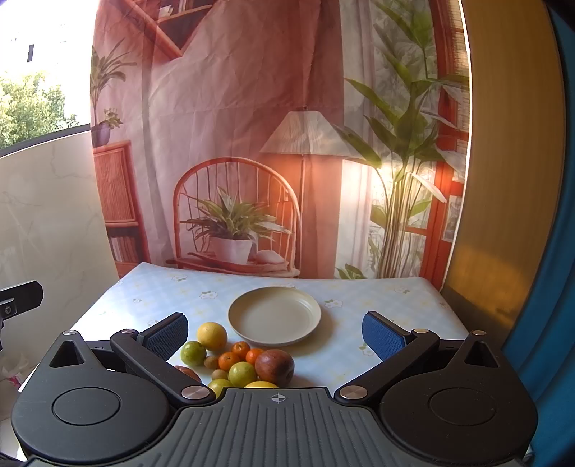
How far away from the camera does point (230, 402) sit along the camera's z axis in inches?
2.15

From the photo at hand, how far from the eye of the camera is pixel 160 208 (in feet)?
2.71

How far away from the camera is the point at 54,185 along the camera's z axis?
80.7 cm

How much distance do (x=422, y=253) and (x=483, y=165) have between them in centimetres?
34.0

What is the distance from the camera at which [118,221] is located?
865mm

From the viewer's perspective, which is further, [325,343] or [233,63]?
[233,63]

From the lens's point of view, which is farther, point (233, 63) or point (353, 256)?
point (353, 256)

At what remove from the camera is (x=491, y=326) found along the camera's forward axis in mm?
656

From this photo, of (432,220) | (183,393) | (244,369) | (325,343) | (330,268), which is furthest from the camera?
(330,268)

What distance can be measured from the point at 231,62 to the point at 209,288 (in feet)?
2.04

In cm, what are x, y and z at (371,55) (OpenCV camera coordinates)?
(25.4, -51.6, 53.8)

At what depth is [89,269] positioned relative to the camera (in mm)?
1037

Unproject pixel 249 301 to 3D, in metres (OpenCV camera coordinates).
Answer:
(-0.059, 0.118, 0.619)

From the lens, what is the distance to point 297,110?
638mm

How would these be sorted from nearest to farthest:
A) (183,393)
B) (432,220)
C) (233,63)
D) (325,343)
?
(183,393) → (325,343) → (233,63) → (432,220)

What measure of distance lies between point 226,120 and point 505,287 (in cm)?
97.6

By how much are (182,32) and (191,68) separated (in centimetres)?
13.3

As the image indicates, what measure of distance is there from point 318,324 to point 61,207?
109.6cm

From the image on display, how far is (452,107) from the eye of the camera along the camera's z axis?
548 millimetres

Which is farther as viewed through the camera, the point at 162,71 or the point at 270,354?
the point at 162,71

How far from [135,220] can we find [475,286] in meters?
1.17

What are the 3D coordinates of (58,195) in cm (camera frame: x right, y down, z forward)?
(-90.2, -23.0, 83.6)

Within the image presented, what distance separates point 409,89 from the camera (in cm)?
56.4
